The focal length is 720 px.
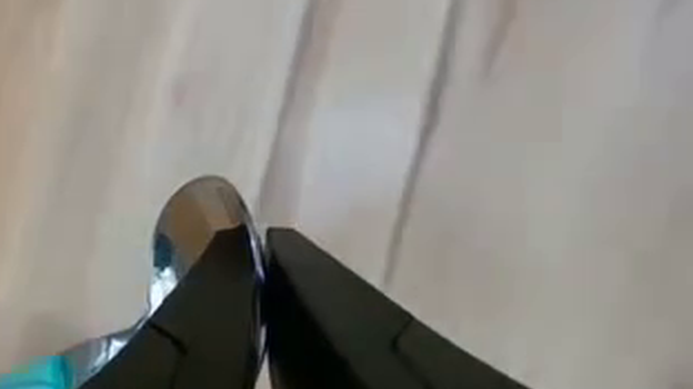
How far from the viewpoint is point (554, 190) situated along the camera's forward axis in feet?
0.73

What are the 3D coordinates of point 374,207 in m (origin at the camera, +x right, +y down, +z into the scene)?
(0.007, 0.004, 0.231)

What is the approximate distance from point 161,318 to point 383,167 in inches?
6.23

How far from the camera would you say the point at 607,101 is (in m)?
0.22

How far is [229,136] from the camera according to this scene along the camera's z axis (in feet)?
0.78

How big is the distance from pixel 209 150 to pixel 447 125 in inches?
3.00

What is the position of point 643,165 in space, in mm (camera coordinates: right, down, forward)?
(80, -9, 219)

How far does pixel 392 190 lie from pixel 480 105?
3.6 centimetres

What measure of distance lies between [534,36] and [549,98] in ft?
0.06

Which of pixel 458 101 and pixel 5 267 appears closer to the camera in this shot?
pixel 458 101

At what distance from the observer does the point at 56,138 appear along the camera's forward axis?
0.809ft

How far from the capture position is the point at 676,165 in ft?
0.71

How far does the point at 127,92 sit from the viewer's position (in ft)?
0.79

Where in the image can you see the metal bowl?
(205,216)

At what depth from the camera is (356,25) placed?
0.23 metres

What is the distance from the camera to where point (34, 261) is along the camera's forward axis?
0.818 ft

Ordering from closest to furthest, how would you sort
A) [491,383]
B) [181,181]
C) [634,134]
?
[491,383]
[634,134]
[181,181]

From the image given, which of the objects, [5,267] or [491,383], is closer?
[491,383]
